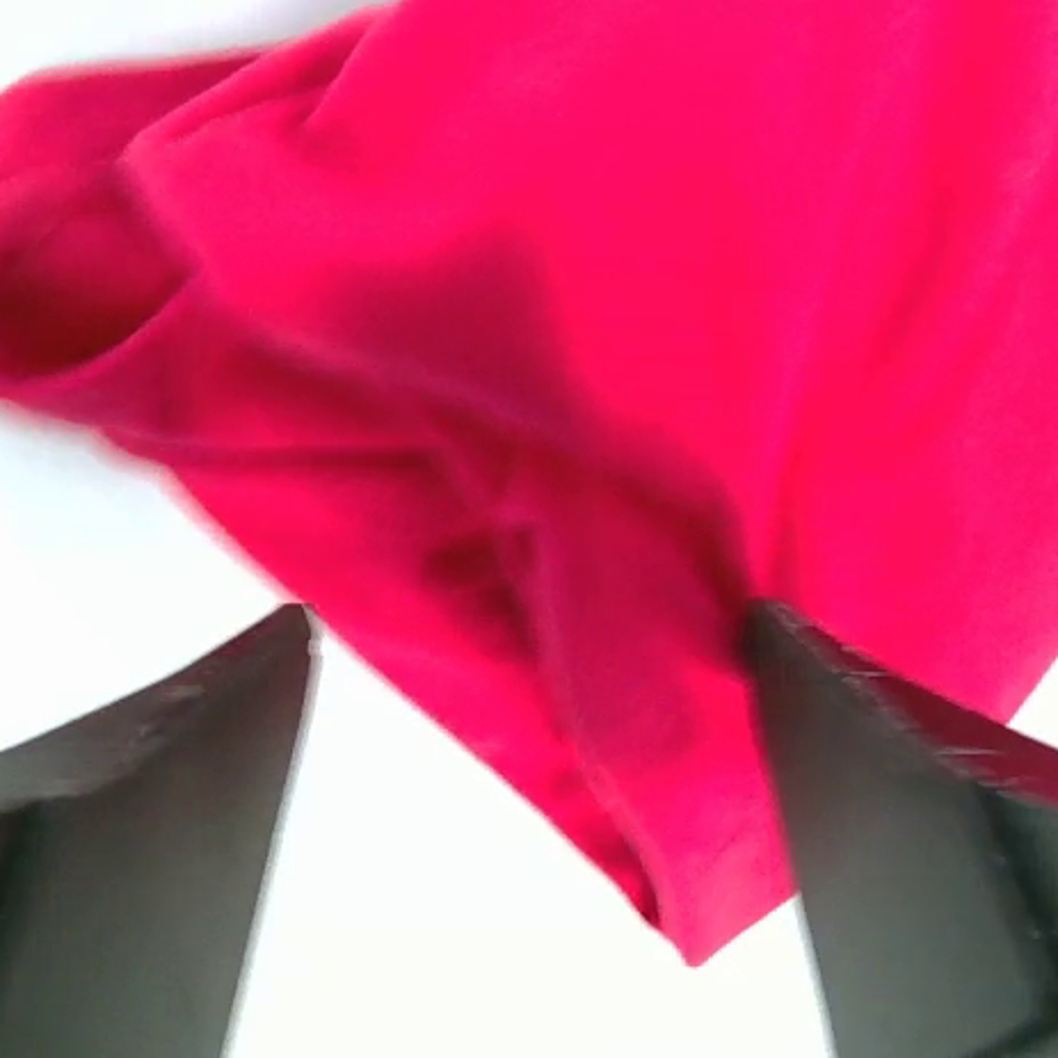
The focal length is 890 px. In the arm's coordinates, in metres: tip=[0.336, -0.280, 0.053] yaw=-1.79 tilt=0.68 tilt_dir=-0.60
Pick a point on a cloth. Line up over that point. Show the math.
Cloth: at (567, 309)
Going straight down, the gripper lands at: (517, 618)
Offset right in the picture ~ 0.003 m
Offset up in the picture ~ 0.051 m
Picture right, in the arm's axes = (cos(yaw), sin(yaw)) = (cos(-1.79), sin(-1.79)) = (-0.217, -0.976)
Picture up, in the arm's axes = (-sin(yaw), cos(yaw)) = (0.976, -0.217)
Move = offset right * picture right + offset up * picture up = 0.003 * (-0.217, -0.976) + 0.051 * (0.976, -0.217) = (0.049, -0.014) m
Goal = tip + move = (0.336, -0.280) + (0.049, -0.014) = (0.385, -0.294) m
Length of the move = sqrt(0.049**2 + (-0.014)**2) = 0.051 m
Lined up before the move (within 0.02 m)? 0.051 >= 0.02, so no
